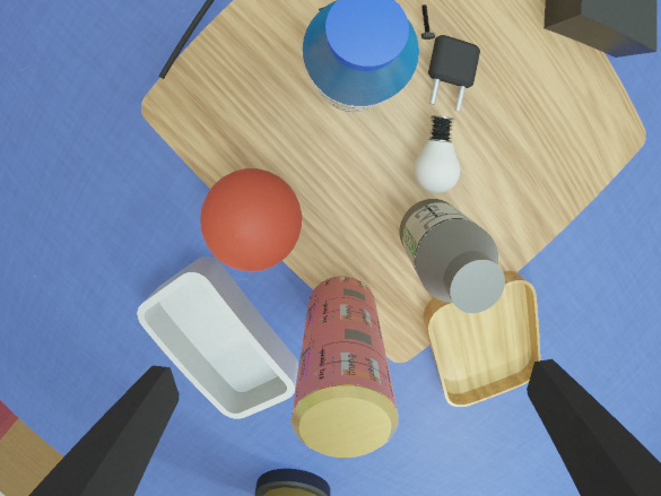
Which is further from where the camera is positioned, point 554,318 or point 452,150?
point 554,318

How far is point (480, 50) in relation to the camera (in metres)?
0.22

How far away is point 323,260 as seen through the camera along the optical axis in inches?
10.96

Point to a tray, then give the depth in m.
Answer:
(218, 341), 0.304 m

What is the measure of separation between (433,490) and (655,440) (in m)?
0.41

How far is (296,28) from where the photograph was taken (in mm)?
223

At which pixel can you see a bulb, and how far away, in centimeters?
(437, 158), 22.3 centimeters

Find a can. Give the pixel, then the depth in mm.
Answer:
[344,373], 167 mm

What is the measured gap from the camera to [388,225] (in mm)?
268

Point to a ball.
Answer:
[251, 219]

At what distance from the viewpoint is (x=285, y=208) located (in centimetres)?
21.3

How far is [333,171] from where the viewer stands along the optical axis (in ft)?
0.84

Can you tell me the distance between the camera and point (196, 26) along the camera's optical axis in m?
0.22

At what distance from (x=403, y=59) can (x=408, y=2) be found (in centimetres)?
12.3

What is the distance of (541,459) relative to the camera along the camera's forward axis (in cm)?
36.8

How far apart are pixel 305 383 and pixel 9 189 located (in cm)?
34.5

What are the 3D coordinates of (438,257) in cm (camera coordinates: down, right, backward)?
(0.5, 5.8, -19.0)

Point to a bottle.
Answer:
(452, 255)

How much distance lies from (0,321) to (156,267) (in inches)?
10.80

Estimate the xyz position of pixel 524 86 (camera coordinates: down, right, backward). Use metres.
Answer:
(-0.122, 0.145, -0.230)

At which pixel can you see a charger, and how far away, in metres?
[453,66], 0.216 metres

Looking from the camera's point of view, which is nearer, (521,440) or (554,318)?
(554,318)
